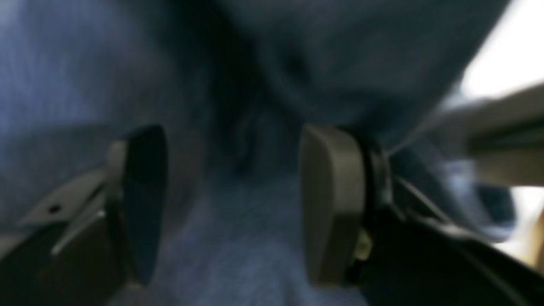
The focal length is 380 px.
**Question:** Is the spot at pixel (130, 263) nearer than 6.5 centimetres to the camera or not? Write 1 for yes and 0 for no.
**Answer:** 0

**Question:** How far apart, point to point, are the spot at pixel (290, 244) and the spot at pixel (482, 299) (centimeters)? Just the number.
**Answer:** 9.8

**Question:** Tell me how much more distant the spot at pixel (395, 272) is than the spot at pixel (482, 299). Answer in centimeters. Just the number.
**Answer:** 2.1

**Question:** which one is more distant the spot at pixel (290, 244) or the spot at pixel (377, 266)
**Answer:** spot at pixel (290, 244)

**Question:** Estimate, in the real 3D scene, the distance from the spot at pixel (342, 176) to the spot at pixel (131, 272). Answer in centimeters. Just the number.
**Answer:** 5.6

**Question:** the camera and the spot at pixel (131, 272) more than 20 centimetres apart? Write 1 for yes and 0 for no.
**Answer:** 0

**Question:** Estimate the camera's range to the spot at pixel (342, 176). Answer in centimeters. Just the number.
**Answer:** 8.5

**Question:** Measure the straight-line distance from the spot at pixel (377, 266) to the spot at pixel (130, 263). Answer in centimeters. Just the number.
**Answer:** 5.8

